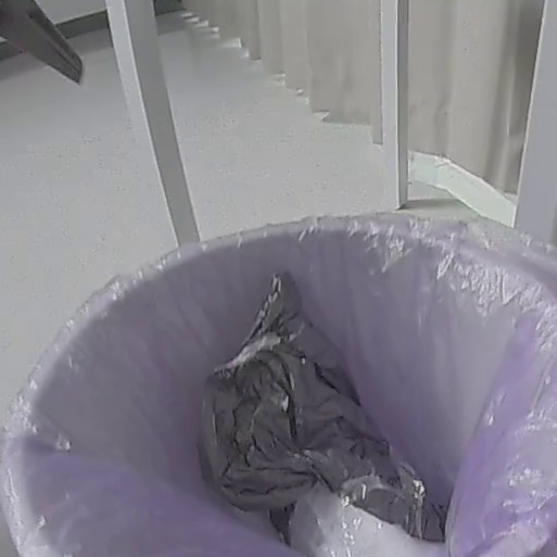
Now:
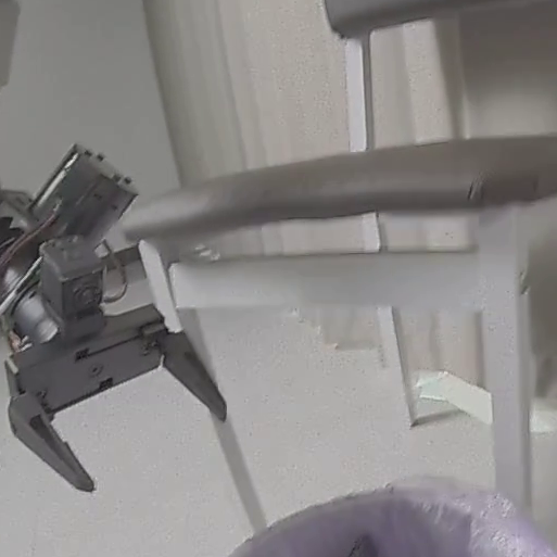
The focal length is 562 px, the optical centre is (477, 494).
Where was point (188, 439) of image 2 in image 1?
[137, 198]
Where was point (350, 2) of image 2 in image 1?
out of view
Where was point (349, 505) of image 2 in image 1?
[308, 235]
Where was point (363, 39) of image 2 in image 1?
out of view
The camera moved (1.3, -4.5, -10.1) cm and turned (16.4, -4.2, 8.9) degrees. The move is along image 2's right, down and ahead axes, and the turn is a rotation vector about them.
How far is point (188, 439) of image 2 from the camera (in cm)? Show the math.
In image 1: (137, 198)
Lens distortion: too large to triangulate
Depth ~ 99.0 cm
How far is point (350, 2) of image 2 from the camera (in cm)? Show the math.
In image 1: out of view, so can't triangulate
Depth ~ 54.1 cm
